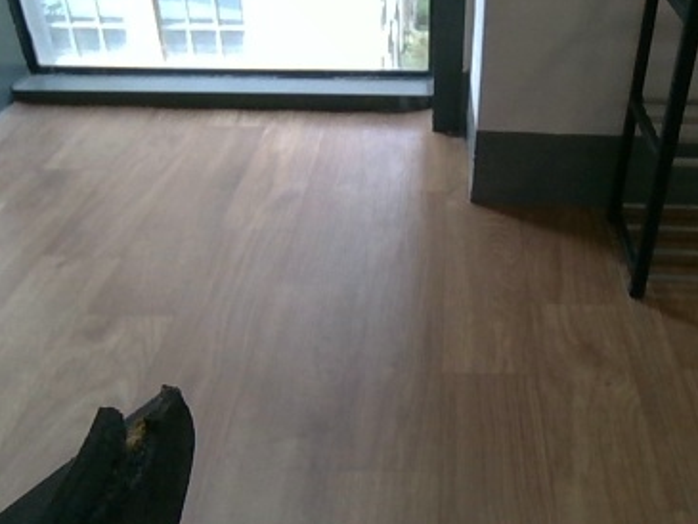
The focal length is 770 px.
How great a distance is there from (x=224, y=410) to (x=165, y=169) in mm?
595

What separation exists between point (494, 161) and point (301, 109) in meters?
0.54

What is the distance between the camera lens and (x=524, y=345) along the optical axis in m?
0.84

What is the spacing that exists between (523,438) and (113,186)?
0.80 meters

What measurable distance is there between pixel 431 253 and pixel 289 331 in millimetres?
230

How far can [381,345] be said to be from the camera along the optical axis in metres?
0.86

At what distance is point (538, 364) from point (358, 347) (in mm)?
200

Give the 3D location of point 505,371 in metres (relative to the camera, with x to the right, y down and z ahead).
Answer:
(0.170, 0.118, 0.811)

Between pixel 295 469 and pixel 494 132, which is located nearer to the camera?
pixel 295 469

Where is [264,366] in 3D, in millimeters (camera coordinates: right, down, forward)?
(-90, 113, 847)

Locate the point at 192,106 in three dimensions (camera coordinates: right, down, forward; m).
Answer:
(-0.306, -0.308, 1.542)

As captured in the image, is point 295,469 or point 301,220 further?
point 301,220

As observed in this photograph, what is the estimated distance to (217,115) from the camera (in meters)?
1.47

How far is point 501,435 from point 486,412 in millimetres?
33

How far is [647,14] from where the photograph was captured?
929 mm

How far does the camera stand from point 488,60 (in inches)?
39.75

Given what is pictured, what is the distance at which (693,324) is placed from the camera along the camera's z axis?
856 mm

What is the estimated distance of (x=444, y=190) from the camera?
1.16 metres

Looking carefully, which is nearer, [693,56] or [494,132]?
[693,56]

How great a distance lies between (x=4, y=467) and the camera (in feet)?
2.49

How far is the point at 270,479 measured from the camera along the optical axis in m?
0.72
